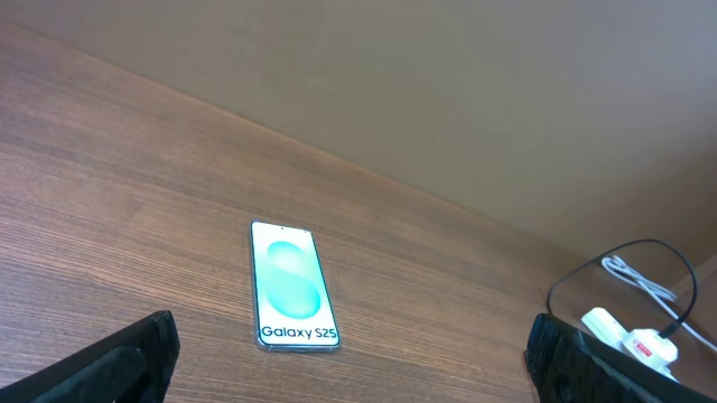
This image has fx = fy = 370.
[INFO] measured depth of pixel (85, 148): 14 inches.
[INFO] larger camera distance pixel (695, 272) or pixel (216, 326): Pixel (695, 272).
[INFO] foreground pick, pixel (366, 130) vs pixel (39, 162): Pixel (39, 162).
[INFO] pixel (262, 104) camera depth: 23 inches.
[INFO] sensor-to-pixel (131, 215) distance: 13 inches.
